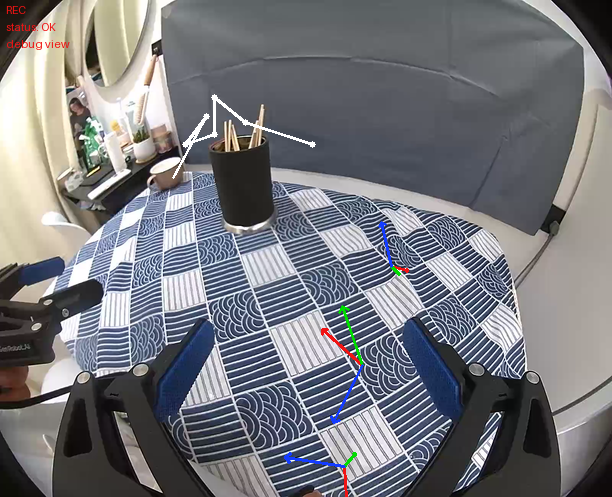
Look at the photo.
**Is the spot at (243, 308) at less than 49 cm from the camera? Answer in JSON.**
{"result": true}

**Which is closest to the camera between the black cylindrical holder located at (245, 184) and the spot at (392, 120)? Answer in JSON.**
{"result": "black cylindrical holder located at (245, 184)"}

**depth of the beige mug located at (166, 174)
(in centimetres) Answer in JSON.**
{"result_cm": 54.6}

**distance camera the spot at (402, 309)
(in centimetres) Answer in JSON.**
{"result_cm": 31.8}

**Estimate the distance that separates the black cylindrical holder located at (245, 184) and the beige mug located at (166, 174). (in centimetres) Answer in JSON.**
{"result_cm": 34.7}

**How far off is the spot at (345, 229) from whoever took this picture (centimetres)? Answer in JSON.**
{"result_cm": 44.8}

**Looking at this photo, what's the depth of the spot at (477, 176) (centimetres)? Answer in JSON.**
{"result_cm": 43.0}

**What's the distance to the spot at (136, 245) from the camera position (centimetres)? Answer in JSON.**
{"result_cm": 41.9}

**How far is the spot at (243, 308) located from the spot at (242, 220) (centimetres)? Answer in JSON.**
{"result_cm": 17.5}

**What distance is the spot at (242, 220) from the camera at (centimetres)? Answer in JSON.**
{"result_cm": 42.7}

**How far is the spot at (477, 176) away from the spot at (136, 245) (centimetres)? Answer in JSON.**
{"result_cm": 80.2}

